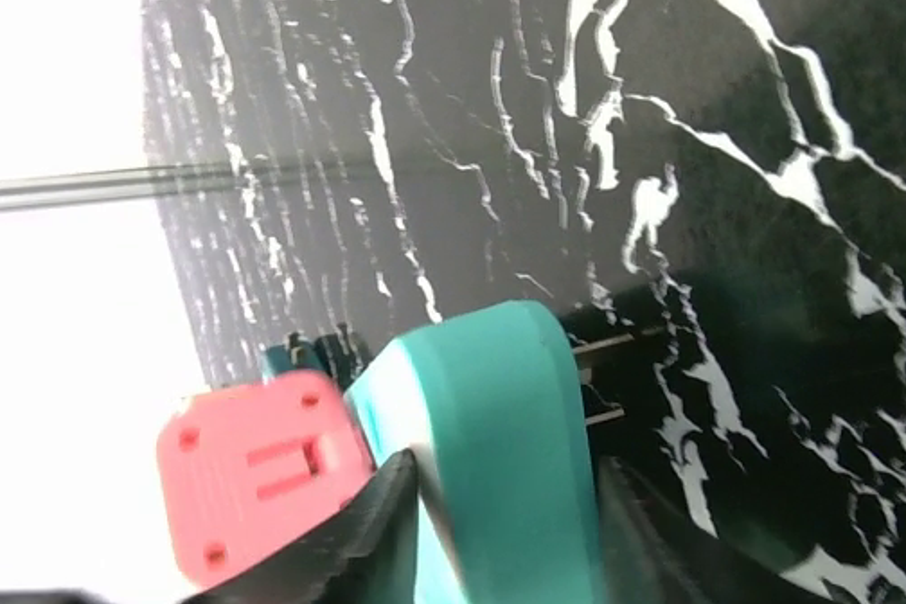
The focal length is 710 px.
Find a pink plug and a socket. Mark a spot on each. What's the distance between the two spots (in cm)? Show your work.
Pink plug: at (257, 461), depth: about 20.1 cm
Socket: at (509, 515), depth: about 13.0 cm
Offset in the image plane: about 7.3 cm
Depth offset = 20.1 - 13.0 = 7.1 cm
Straight-line distance = sqrt(offset in the image plane^2 + depth offset^2) = sqrt(7.3^2 + 7.1^2) = 10.2 cm
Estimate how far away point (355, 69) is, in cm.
24.9
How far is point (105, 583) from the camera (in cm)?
82.7
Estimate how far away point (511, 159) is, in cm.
17.6
